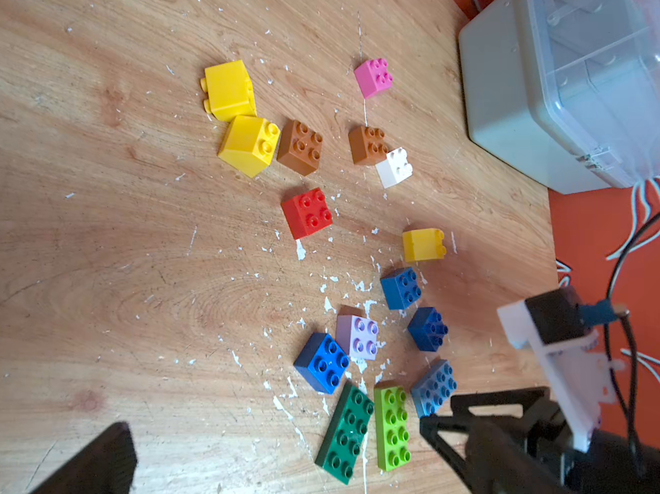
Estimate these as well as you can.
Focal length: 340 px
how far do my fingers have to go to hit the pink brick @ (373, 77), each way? Shift 0.083 m right, 0.078 m up and 0.338 m forward.
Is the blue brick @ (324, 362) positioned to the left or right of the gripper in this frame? Easy: right.
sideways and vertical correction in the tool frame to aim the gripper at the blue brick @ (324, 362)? The sideways and vertical offset from the gripper's axis to the blue brick @ (324, 362) is 0.021 m right and 0.103 m down.
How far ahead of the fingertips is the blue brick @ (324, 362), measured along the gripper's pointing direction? Looks like 0.131 m.
